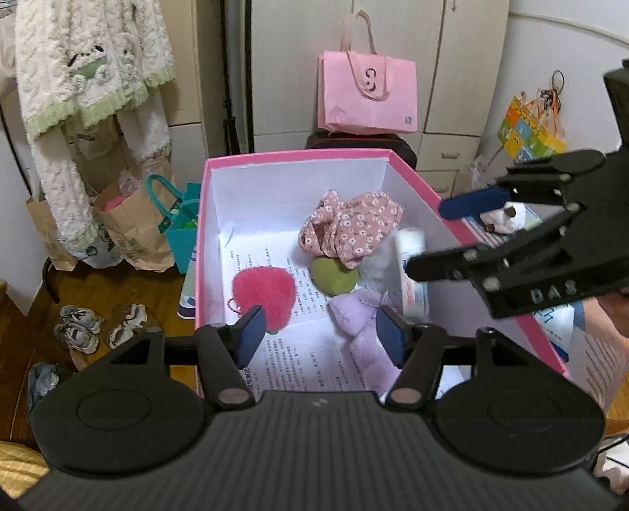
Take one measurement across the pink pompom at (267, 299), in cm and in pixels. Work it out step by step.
Physical size ~ 5.4 cm
Edge pixels: (234, 299), (295, 299)
Size in the image = 295 - 234 = 61 px
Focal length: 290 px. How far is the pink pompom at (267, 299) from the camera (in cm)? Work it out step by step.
Depth = focal length * physical size / size in the image = 290 * 5.4 / 61 = 25.7 cm
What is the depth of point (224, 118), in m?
1.125
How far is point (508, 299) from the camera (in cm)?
9.3
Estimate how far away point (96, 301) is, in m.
0.950
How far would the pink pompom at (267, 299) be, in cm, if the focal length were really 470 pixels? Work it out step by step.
Depth = focal length * physical size / size in the image = 470 * 5.4 / 61 = 41.6 cm
